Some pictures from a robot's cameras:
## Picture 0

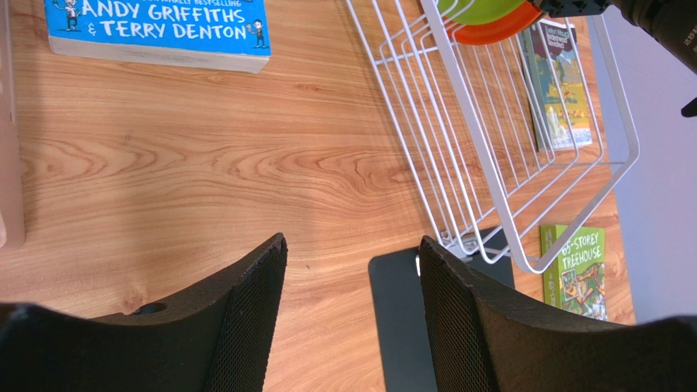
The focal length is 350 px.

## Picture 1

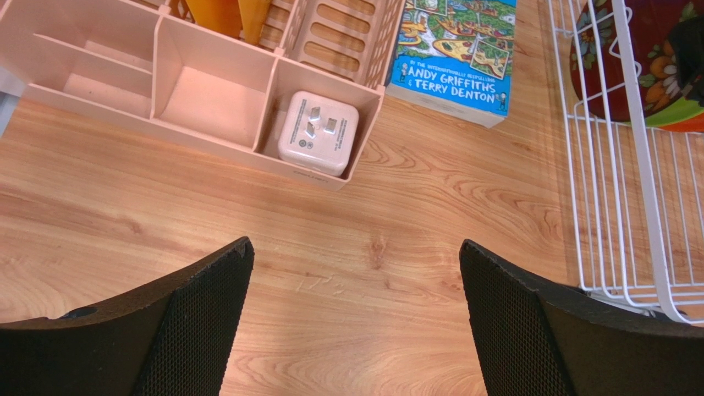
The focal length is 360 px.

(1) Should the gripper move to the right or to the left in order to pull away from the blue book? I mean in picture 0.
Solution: Right.
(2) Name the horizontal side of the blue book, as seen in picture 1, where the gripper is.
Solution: Left.
